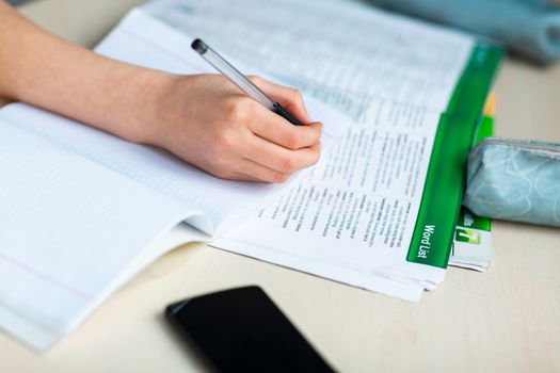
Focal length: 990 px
(1) I need the width of the pen at [241, 80].
Solution: 0.9 centimeters.
(2) From where this photo was taken, how far away is the pen at [241, 80]?
Solution: 76.5 centimeters.
